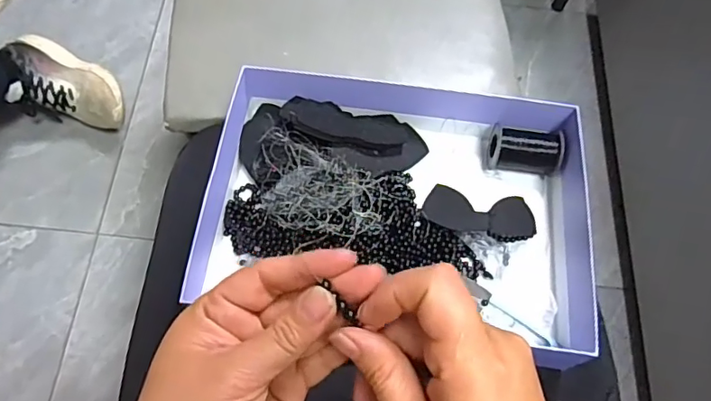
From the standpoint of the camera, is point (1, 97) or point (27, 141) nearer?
point (1, 97)

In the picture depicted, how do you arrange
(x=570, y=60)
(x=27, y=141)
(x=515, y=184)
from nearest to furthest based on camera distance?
1. (x=515, y=184)
2. (x=27, y=141)
3. (x=570, y=60)

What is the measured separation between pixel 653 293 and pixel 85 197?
0.99m

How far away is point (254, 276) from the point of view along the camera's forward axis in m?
0.24

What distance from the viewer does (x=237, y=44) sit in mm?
576

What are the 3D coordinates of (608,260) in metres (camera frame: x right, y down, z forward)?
(0.459, 0.109, 0.962)

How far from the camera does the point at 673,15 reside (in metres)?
0.91

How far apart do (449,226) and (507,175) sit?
85mm

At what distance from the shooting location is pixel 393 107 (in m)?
0.49

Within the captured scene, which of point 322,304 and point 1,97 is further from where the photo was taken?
point 1,97

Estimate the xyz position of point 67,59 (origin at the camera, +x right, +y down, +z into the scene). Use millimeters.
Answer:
(-532, -261, 979)

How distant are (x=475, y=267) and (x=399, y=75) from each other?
0.24 meters

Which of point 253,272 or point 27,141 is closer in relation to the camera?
point 253,272

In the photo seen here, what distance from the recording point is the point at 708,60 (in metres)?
0.85

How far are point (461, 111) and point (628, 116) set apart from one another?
669 mm

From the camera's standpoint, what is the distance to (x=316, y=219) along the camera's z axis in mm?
423

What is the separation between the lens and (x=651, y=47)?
3.148ft

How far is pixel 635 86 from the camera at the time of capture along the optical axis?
99.1cm

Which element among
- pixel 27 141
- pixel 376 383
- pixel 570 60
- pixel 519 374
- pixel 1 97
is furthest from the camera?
pixel 570 60

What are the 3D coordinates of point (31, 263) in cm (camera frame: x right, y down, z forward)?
(-56.5, 10.9, 92.4)

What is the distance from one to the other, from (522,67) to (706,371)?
64.5 cm

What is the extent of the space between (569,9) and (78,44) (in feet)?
3.39

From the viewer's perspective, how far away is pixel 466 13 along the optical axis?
614 millimetres
